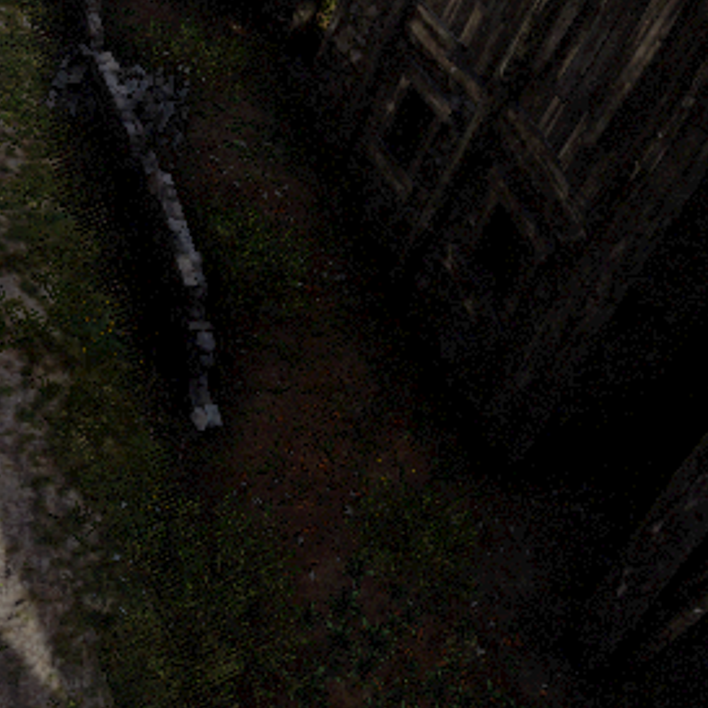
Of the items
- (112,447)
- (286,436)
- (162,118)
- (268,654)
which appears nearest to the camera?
(268,654)

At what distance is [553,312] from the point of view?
326 inches

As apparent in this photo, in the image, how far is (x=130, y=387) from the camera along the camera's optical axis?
827 centimetres

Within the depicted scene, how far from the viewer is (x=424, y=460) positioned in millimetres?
9199

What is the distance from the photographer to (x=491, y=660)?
26.2 feet

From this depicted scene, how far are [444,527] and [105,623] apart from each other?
3.43m

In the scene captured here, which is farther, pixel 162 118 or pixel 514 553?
pixel 162 118

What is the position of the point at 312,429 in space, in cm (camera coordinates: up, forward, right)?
(-71, 885, -43)

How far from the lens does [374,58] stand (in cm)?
1095

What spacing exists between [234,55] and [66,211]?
196 inches

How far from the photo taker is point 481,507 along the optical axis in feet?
29.8

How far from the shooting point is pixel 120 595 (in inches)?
273

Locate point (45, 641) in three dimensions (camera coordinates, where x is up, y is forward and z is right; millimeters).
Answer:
(-1991, 6457, -2213)

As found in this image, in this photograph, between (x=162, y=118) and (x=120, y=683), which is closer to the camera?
(x=120, y=683)

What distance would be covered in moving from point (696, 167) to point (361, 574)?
4.69m

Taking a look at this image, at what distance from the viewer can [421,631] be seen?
7846 millimetres

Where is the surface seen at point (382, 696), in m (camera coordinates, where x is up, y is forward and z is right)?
(-2.66, 7.27, 0.23)

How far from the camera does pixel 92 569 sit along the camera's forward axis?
695cm

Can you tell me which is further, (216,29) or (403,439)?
(216,29)

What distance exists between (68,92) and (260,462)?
5894 millimetres

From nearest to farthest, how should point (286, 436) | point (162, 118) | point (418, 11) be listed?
point (286, 436) < point (418, 11) < point (162, 118)

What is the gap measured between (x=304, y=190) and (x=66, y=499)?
5.81m

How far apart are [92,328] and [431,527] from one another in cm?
387
